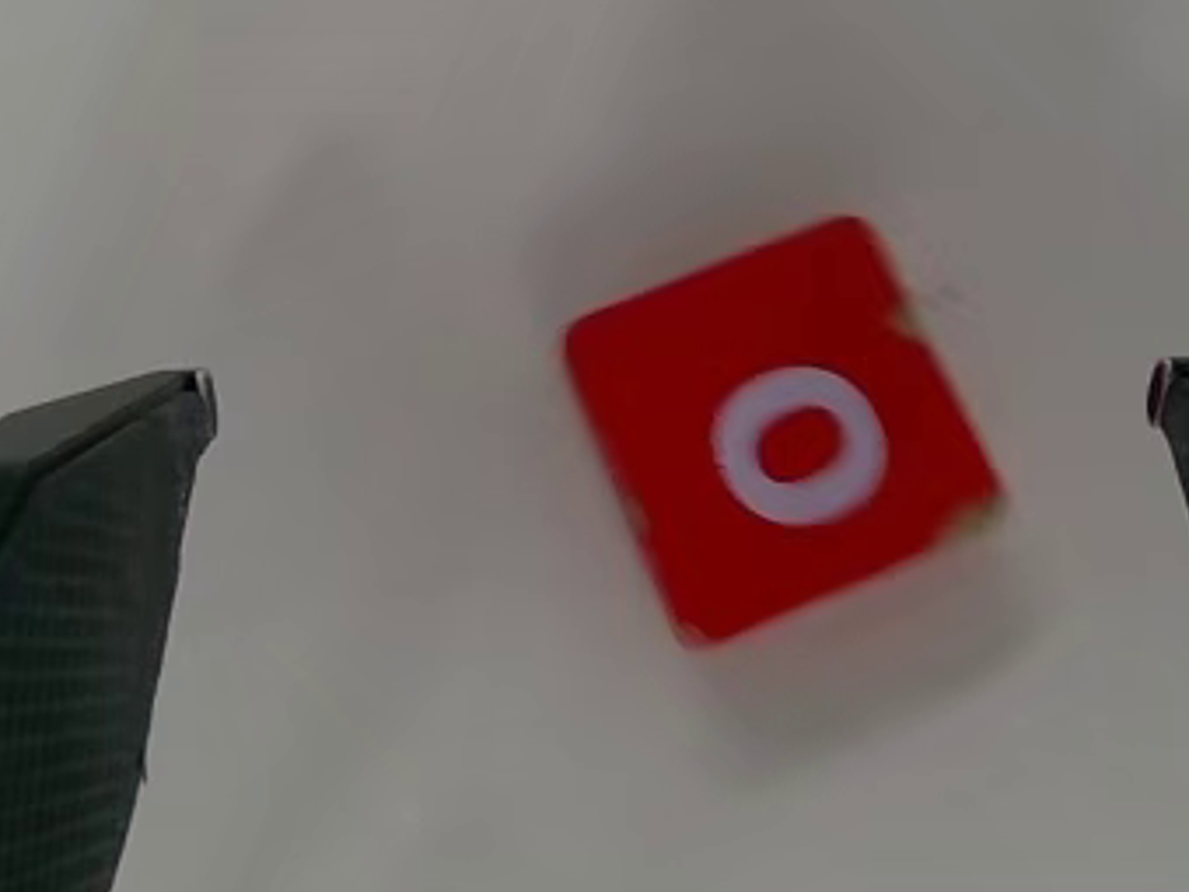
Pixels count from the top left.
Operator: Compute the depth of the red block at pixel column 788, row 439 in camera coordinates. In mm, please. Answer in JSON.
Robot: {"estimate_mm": 123}
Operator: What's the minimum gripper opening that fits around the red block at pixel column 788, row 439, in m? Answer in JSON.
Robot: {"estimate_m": 0.031}
